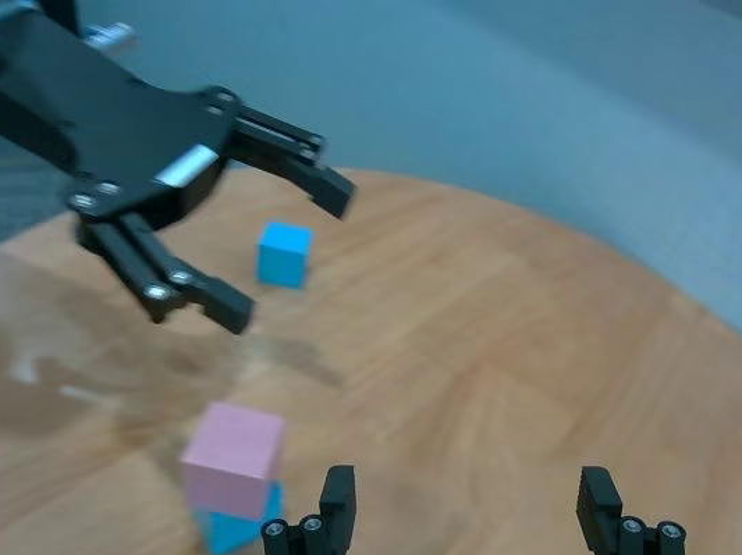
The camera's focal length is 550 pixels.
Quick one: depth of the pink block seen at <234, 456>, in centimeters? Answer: 20.1 centimeters
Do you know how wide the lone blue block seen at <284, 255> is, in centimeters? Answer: 3.3 centimeters
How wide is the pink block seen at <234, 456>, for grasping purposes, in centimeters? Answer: 3.2 centimeters
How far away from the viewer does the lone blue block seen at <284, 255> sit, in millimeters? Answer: 359 millimeters
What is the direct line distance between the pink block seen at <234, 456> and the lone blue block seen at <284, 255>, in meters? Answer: 0.187 meters
